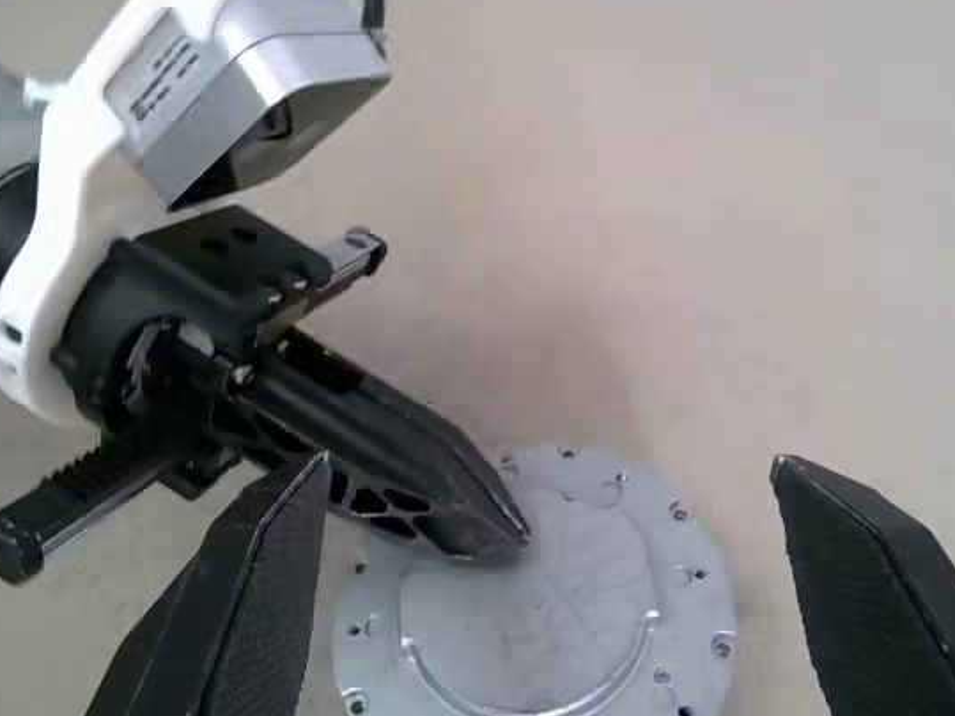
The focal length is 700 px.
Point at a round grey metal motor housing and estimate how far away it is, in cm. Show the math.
Position in the image: (564, 676)
Endpoints: (337, 622), (734, 622)
Span in pixels = 734 - 337 = 397 px
Actual span ~ 9.4 cm
Depth = focal length * actual span / span in pixels = 700 * 9.4 / 397 = 16.6 cm
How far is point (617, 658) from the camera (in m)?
0.16
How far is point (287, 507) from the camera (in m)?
0.08
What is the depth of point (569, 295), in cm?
25.2
